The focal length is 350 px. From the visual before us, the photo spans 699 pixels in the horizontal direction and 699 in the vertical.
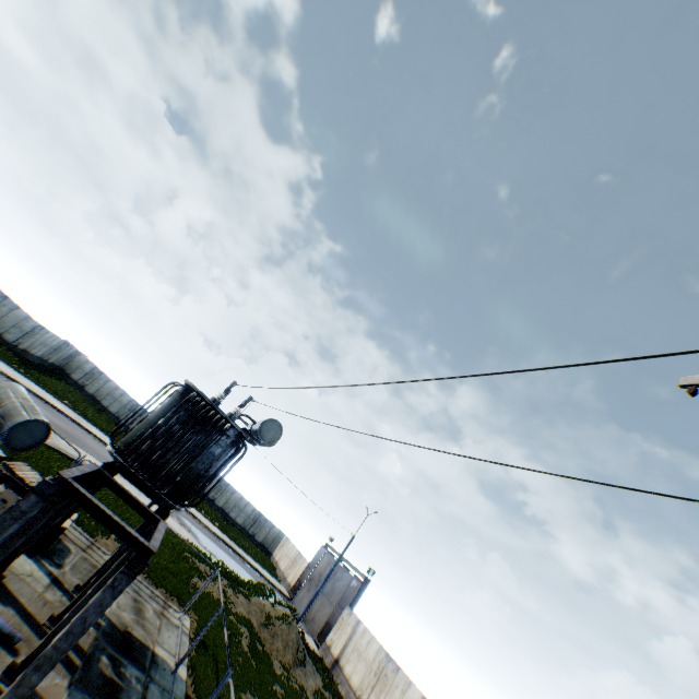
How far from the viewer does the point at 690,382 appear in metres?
3.37

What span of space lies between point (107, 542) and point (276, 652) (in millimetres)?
11366

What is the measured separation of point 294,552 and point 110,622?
117 feet

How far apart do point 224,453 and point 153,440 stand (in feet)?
6.96

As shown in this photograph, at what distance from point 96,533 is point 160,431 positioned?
10.2 m

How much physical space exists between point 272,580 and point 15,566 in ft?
104

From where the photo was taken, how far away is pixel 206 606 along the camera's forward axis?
17.1m

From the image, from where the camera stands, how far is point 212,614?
16.8m

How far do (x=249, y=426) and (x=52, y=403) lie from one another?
2510cm

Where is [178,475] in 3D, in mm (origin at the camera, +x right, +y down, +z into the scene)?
(-4837, 3570, 9891)

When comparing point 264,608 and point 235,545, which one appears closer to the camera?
point 264,608

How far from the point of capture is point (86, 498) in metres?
6.58

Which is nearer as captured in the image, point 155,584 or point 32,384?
point 155,584

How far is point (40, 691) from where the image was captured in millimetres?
7383

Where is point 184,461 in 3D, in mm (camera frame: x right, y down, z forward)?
(-4742, 3208, 10016)

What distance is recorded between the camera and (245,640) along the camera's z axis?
1723 cm

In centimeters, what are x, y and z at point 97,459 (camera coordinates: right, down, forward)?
(-1858, 810, 2580)

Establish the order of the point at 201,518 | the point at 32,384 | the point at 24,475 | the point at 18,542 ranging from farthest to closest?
the point at 201,518 > the point at 32,384 > the point at 24,475 > the point at 18,542

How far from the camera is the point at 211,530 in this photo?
112ft

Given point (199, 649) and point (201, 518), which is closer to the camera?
point (199, 649)

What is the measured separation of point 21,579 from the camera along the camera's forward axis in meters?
9.65

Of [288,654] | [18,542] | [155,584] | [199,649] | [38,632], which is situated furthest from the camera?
[288,654]

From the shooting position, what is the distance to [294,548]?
143 ft
